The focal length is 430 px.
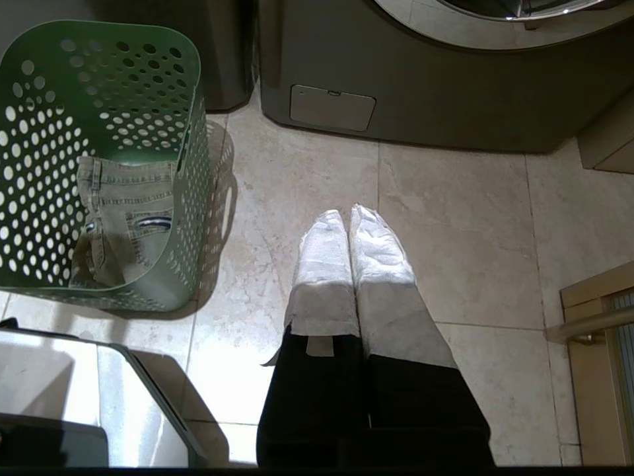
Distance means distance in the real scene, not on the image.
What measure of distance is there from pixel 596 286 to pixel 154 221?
30.46 inches

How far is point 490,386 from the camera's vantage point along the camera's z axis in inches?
30.20

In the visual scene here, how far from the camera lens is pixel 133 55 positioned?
63.9 cm

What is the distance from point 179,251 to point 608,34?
0.688 metres

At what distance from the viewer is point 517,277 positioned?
2.770 feet

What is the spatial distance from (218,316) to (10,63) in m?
0.488

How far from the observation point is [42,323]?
732 millimetres

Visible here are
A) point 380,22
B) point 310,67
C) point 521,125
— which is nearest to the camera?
point 380,22

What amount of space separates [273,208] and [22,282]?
17.13 inches

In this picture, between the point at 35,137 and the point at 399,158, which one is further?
the point at 399,158

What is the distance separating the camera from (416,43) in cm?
66.7

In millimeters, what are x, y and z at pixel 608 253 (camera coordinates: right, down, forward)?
(597, 31, 878)

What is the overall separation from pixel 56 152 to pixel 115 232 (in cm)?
15.5

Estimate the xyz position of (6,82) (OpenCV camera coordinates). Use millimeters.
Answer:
(-418, -209, 563)

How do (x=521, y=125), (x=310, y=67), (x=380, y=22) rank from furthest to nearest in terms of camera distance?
(x=521, y=125)
(x=310, y=67)
(x=380, y=22)

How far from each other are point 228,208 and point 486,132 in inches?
21.15

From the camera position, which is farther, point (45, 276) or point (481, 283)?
point (481, 283)

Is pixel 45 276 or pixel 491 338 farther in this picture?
pixel 491 338

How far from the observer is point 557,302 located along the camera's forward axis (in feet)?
2.732

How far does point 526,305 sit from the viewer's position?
0.825 m

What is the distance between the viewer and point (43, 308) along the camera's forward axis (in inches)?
29.18

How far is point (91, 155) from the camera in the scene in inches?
30.71

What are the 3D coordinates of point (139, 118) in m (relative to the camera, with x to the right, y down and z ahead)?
(-0.318, -0.215, 0.758)
